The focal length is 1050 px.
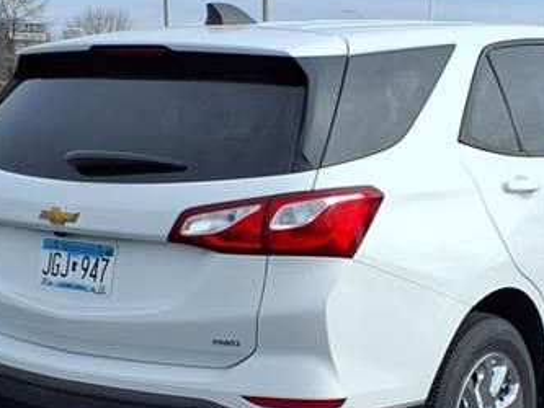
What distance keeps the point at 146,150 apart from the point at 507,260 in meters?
1.24

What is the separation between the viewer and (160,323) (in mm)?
3088

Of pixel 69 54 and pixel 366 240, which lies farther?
pixel 69 54

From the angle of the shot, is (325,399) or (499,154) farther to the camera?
(499,154)

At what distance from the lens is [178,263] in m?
3.07

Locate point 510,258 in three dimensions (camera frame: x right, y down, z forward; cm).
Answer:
(80, 18, 350)

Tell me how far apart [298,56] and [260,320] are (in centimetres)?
80

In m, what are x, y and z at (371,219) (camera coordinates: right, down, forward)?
(0.29, 0.04, 3.01)

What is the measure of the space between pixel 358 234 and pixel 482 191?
2.15ft

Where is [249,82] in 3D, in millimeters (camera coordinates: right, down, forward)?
(-67, -366, 3216)

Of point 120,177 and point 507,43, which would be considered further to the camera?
point 507,43

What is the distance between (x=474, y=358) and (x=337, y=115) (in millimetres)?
930

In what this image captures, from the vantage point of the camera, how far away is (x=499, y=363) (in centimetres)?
355

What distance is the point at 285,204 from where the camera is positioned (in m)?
2.94

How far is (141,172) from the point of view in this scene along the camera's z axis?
3174mm

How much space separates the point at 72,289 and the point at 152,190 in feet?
1.47

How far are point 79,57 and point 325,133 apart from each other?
1.05 metres

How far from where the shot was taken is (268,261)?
2949 millimetres

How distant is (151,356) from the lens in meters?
3.14

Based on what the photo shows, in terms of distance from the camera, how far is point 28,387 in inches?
133

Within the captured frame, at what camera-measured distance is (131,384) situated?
314cm
